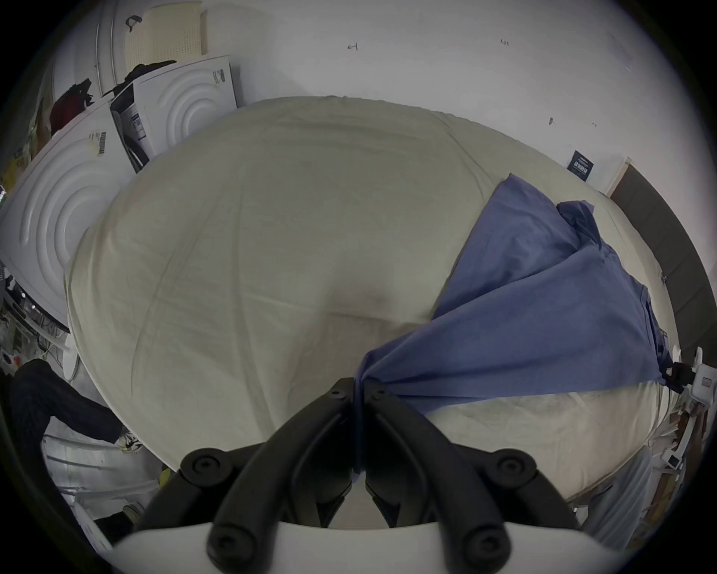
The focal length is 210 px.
Checking: how far is the point at x=437, y=358 from my camera right now, in mm? Answer in JSON.
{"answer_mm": 134}
What depth would a depth sensor at the camera report for the point at x=201, y=265, in mm? Answer in JSON.
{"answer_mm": 179}
Next: the point at x=479, y=383 or the point at x=298, y=109, which is closer to the camera? Answer in JSON.
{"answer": "point at x=479, y=383"}
I want to know how far the point at x=355, y=345 is from the camera. Give it in mm. Answer in JSON.
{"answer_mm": 150}
Find the distance between the point at x=206, y=312 and the camera. Give it in mm. Answer in JSON.
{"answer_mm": 155}
Give me the depth of the point at x=451, y=208. Give it in mm. Answer in JSON.
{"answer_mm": 232}
